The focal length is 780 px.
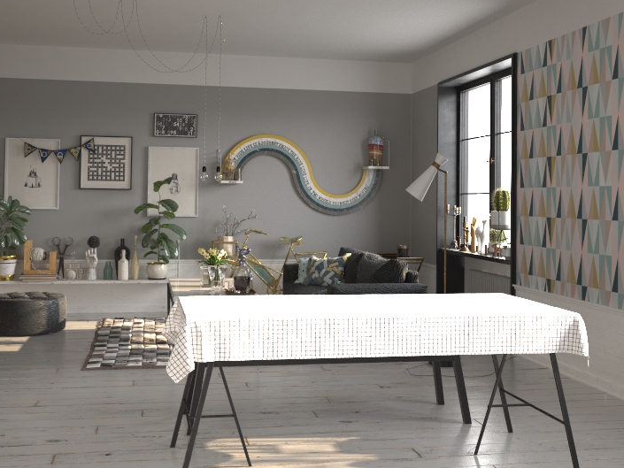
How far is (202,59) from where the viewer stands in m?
8.99

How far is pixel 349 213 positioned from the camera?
30.9 feet

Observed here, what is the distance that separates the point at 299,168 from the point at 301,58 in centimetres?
132

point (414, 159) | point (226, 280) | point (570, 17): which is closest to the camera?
point (570, 17)

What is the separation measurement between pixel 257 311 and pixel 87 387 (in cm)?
229

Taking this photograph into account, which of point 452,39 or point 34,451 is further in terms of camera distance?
point 452,39

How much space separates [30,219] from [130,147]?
1366 mm

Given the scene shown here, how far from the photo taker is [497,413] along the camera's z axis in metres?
4.98

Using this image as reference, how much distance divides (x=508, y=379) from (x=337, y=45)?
165 inches

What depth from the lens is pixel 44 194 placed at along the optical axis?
868cm

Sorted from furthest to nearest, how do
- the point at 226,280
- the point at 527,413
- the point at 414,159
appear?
the point at 414,159 → the point at 226,280 → the point at 527,413

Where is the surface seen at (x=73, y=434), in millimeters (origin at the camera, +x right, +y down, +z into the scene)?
(-1316, 1101, 4370)

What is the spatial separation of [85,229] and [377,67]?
3947mm

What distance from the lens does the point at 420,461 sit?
4058 millimetres

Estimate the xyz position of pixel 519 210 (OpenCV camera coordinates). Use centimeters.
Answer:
(180, -21, 685)

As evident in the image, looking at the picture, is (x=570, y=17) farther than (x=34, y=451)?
Yes

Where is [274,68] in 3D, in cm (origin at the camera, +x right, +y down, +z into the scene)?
(-44, -196, 917)

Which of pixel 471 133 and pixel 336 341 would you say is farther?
pixel 471 133

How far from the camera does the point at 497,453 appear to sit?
4.21m

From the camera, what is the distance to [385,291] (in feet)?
22.1

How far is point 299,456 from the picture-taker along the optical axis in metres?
4.09

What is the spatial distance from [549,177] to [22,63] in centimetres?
580

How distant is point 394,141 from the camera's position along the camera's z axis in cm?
952
